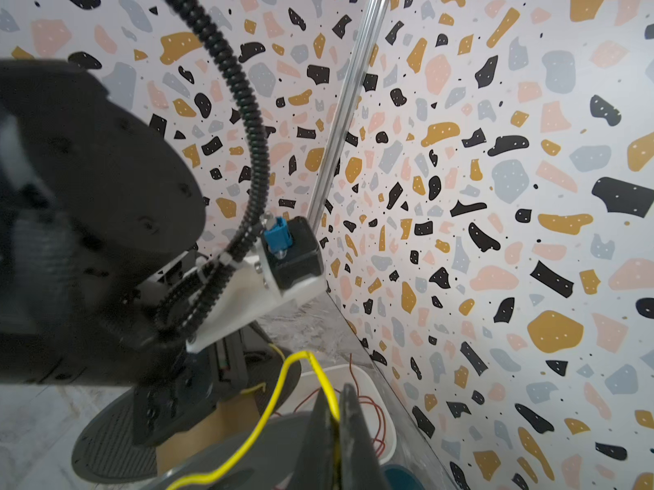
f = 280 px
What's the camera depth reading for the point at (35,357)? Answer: Approx. 4.6 in.
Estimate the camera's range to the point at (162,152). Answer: Approx. 4.5 in.
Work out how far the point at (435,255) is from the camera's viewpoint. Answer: Approx. 20.7 in.
